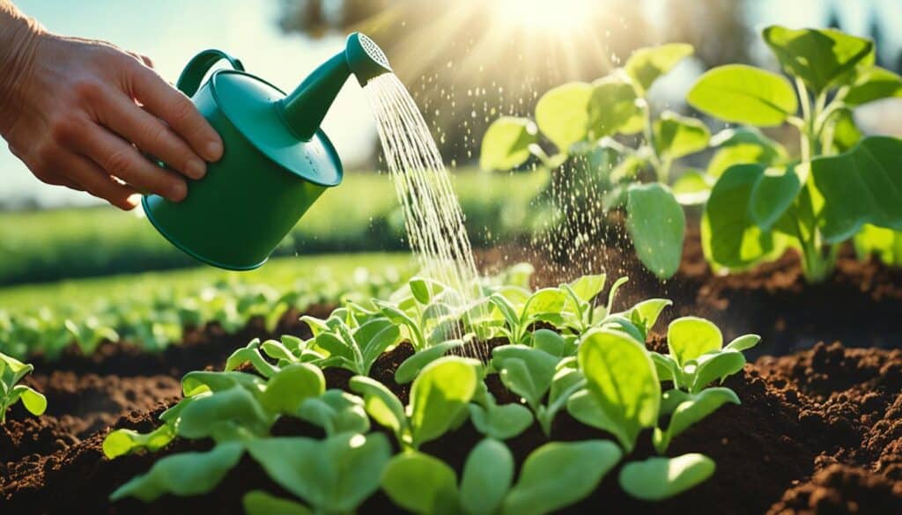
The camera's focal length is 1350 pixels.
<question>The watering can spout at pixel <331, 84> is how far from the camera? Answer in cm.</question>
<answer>96.7 cm</answer>
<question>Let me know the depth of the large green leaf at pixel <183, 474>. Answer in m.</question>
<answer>0.778 m</answer>
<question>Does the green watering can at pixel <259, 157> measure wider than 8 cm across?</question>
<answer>Yes</answer>
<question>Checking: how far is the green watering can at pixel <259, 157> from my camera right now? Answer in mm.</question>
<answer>954 mm</answer>
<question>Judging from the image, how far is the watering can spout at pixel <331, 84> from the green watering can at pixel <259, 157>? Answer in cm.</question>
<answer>7.4 cm</answer>
